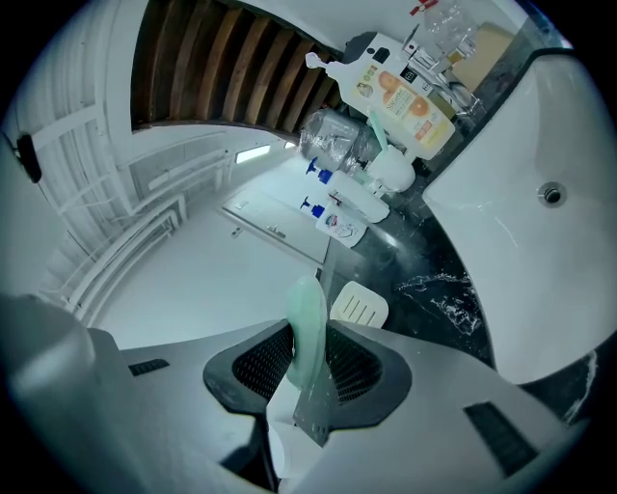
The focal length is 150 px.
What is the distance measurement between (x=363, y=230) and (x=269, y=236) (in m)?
2.072

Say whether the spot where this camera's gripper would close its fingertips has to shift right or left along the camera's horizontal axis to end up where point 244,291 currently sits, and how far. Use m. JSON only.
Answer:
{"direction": "left", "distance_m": 0.791}

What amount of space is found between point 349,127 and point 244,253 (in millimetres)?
1873

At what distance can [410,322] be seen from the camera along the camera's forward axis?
0.414ft

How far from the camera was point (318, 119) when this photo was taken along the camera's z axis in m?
0.959

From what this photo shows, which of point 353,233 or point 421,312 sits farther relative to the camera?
point 353,233

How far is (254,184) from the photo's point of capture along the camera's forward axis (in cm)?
280.6

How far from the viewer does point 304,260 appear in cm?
231.0

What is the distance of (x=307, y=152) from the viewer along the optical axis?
1159 mm

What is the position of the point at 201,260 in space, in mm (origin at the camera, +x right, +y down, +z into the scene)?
(-1373, 165, 1595)

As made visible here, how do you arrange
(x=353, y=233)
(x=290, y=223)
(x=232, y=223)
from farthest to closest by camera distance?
(x=290, y=223) > (x=232, y=223) > (x=353, y=233)

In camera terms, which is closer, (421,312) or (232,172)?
(421,312)

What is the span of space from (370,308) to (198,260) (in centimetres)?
205.0

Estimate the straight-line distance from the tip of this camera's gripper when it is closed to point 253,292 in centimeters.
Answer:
181.2

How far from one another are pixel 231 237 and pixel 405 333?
7.289ft

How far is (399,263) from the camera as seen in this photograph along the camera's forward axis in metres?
0.189

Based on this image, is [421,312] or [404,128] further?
[404,128]

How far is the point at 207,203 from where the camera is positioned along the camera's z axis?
6.777 ft

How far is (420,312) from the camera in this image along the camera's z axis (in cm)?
12.2

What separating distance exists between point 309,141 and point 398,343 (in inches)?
55.32

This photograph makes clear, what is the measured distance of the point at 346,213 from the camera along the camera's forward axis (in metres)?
0.331

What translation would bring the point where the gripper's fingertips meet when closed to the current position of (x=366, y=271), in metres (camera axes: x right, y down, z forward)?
(0.112, -0.009, 0.150)

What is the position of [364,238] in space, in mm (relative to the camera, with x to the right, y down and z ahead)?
(130, -21, 331)

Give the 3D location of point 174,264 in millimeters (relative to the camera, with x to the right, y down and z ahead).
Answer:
(-1657, 207, 1400)

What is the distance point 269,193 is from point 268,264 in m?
1.610

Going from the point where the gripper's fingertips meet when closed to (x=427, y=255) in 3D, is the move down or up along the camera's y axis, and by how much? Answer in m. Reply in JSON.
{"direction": "up", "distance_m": 0.044}

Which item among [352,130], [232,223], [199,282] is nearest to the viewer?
[352,130]
